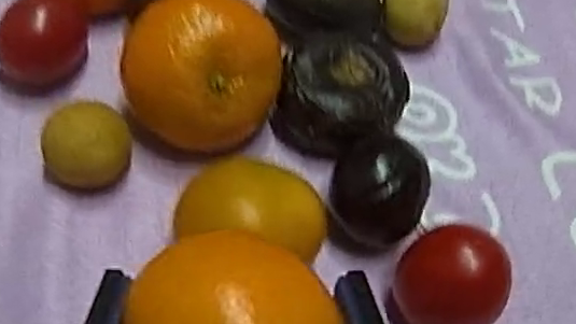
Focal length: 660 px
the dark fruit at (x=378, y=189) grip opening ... 3 cm
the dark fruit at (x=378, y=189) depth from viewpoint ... 17 cm
